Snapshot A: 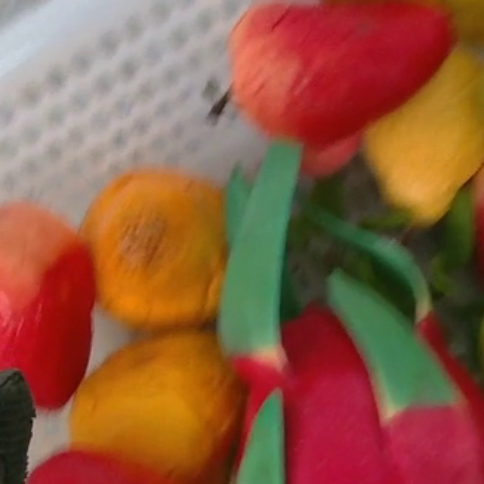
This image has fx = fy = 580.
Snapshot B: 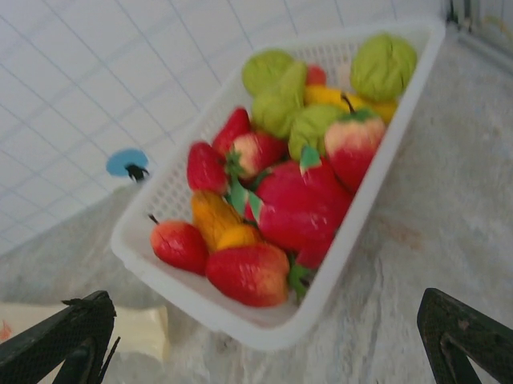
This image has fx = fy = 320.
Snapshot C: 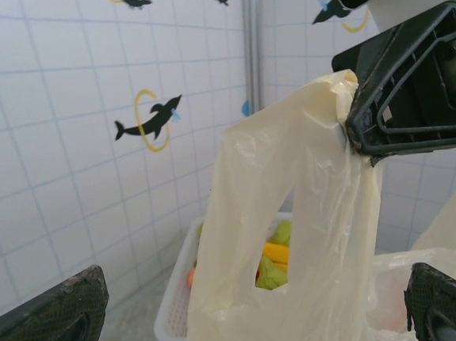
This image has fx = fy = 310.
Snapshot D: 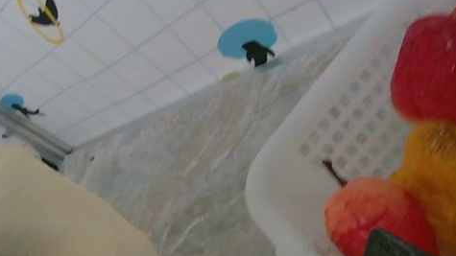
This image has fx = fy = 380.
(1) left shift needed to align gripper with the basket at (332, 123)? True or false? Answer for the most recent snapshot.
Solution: False
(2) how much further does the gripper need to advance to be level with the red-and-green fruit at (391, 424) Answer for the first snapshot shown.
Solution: 3.8 centimeters in the pointing direction.
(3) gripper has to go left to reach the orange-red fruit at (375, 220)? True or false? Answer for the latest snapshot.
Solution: False
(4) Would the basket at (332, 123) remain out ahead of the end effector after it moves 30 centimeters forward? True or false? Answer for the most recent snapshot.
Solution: False
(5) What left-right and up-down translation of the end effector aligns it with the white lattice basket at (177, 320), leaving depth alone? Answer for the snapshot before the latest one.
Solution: It needs 11.9 centimeters to the left and 34.8 centimeters down.
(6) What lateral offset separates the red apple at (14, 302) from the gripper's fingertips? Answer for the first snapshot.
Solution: Roughly 7.5 centimeters to the left for the red apple at (14, 302).
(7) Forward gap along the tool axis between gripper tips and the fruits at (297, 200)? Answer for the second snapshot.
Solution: I'd say 16.7 centimeters.
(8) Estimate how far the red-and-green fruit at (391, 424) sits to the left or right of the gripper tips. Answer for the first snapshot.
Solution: 3.4 centimeters to the right to line up with the red-and-green fruit at (391, 424).
